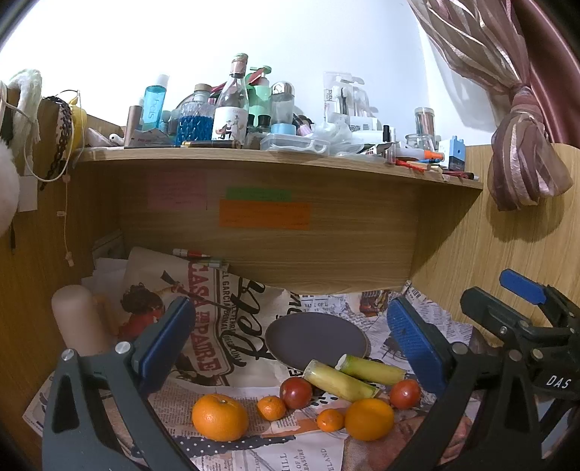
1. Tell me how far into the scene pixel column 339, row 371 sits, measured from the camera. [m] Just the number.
0.287
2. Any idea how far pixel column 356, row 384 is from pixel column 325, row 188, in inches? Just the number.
15.9
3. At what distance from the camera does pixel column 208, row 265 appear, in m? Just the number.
0.461
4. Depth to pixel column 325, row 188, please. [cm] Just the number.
51.6
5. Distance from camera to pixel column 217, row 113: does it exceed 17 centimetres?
Yes
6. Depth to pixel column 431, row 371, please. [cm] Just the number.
6.2
